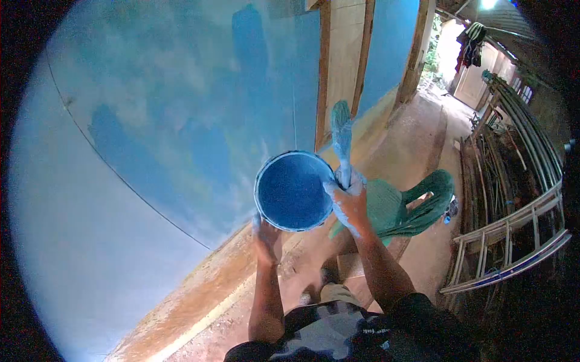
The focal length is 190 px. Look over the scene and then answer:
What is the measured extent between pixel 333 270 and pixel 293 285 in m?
0.341

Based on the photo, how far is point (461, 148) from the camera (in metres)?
1.956

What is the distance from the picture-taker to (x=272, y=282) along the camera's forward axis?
1.354 feet

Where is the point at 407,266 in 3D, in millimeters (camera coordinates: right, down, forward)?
(1102, 775, 1423)

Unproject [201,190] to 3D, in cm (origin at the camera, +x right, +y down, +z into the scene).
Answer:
(-26.6, 1.2, 48.9)

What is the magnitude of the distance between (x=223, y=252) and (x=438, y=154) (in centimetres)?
273.5

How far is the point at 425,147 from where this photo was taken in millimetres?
2027

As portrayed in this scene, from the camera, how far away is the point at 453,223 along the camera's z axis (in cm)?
136.9

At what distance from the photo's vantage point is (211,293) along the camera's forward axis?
933 mm

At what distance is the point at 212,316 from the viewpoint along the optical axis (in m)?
1.123

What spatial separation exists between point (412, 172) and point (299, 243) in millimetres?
1368

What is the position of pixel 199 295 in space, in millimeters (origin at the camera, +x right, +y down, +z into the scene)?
(-535, 618, 824)

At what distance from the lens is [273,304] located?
394mm

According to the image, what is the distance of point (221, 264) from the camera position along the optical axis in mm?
826

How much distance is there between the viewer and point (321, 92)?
66.1 centimetres
